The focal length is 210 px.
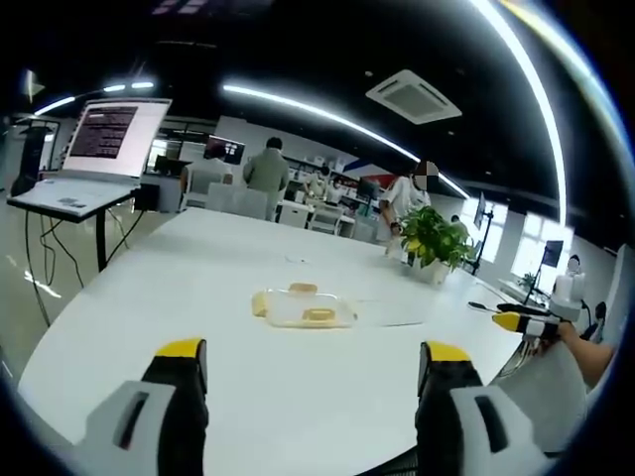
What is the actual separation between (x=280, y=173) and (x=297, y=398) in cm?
252.7

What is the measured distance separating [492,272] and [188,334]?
5.706 meters

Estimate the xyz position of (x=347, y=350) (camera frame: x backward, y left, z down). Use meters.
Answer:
(-0.305, -0.054, 0.168)

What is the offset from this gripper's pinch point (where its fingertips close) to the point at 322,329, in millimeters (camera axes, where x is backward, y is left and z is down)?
(-225, -18, 97)

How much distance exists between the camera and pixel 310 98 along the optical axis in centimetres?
312.4

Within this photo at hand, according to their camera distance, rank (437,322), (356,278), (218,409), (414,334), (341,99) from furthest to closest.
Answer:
(341,99) > (356,278) > (437,322) > (414,334) > (218,409)

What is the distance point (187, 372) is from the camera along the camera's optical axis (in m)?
0.064

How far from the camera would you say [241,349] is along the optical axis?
9.70 inches

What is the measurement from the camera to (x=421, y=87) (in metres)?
1.632

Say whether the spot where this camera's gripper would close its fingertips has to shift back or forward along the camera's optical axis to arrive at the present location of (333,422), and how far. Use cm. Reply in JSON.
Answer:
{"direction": "forward", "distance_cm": 4.3}

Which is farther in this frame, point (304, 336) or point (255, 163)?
point (255, 163)

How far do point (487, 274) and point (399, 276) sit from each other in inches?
194.11

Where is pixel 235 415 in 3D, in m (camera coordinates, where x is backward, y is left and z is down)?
(-0.147, 0.078, 0.168)

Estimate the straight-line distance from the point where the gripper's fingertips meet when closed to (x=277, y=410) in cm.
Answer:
13.7

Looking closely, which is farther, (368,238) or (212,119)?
(212,119)

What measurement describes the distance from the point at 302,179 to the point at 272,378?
551.1 centimetres

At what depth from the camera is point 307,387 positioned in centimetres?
21.4

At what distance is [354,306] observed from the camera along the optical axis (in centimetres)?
46.6

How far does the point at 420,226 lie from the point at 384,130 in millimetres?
3707

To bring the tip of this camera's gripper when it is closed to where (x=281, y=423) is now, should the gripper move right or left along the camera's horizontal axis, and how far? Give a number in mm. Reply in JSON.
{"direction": "left", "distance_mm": 31}

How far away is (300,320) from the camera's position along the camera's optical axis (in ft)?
1.122

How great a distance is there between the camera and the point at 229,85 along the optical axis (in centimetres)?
284.3

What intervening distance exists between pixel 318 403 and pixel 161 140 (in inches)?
245.34

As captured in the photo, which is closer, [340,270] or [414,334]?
[414,334]

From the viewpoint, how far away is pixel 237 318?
1.009 ft

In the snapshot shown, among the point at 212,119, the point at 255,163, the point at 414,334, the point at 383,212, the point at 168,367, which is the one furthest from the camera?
the point at 212,119

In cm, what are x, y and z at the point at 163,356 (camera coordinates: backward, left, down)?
(-7.0, 7.2, 5.3)
